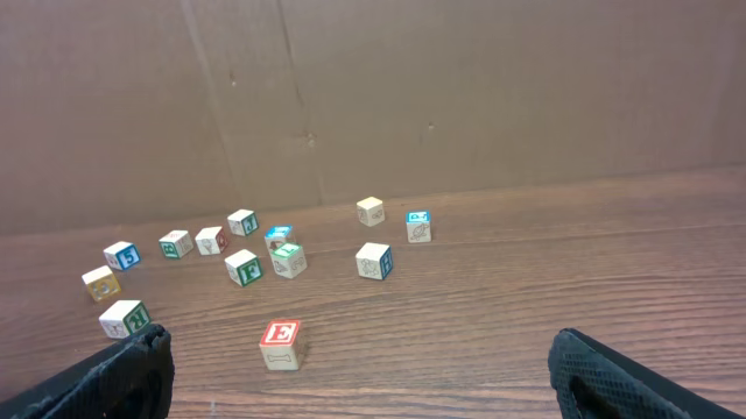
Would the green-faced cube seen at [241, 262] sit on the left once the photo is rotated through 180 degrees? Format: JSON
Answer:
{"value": "no"}
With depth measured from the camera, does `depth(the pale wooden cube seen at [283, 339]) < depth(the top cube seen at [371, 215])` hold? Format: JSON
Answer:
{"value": "yes"}
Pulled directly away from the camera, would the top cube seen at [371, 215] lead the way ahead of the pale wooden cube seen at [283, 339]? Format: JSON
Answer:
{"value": "yes"}
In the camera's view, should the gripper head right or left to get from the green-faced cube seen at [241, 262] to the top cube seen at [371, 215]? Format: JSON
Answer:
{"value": "right"}
